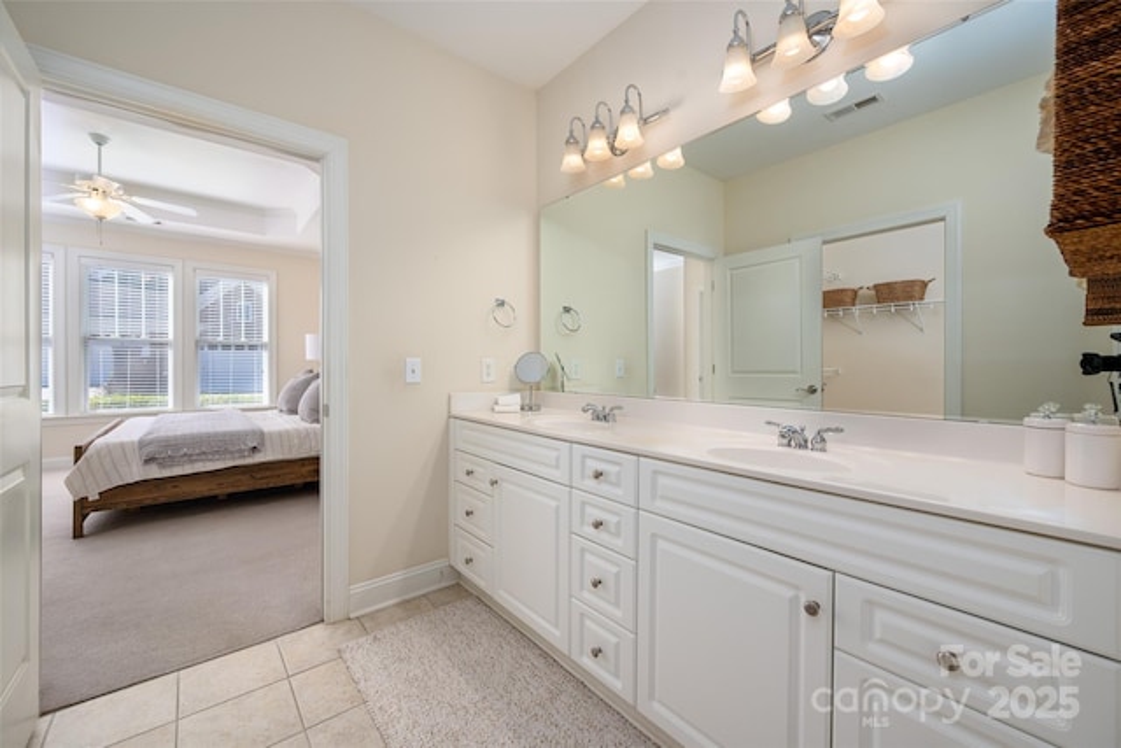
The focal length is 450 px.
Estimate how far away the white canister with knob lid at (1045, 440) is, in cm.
98.3
